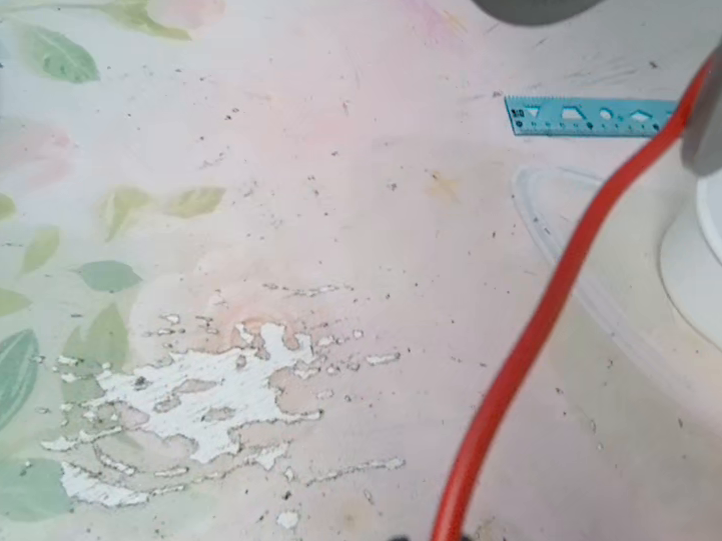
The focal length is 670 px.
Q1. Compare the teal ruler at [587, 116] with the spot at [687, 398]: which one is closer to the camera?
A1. the spot at [687, 398]

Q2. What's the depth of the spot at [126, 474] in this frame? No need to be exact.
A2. about 29cm

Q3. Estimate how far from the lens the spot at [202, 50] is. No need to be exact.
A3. about 40cm

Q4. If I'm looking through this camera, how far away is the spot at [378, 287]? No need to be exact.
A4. about 35cm

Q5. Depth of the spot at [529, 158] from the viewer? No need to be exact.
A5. about 40cm

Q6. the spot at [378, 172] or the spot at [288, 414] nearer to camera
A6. the spot at [288, 414]

